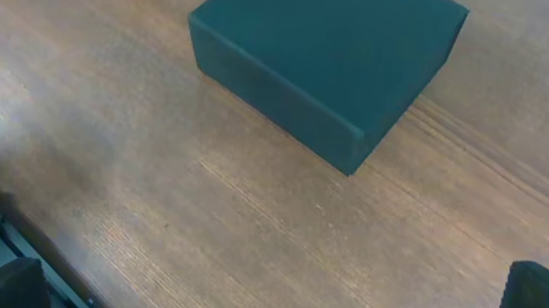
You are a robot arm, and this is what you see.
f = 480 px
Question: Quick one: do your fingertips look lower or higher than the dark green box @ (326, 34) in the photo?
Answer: lower

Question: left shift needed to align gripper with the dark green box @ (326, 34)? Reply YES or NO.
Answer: NO

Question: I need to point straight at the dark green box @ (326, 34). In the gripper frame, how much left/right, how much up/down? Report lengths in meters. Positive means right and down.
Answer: [0.045, 0.046]

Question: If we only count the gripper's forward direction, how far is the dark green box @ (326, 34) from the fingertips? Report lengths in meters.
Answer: 0.356

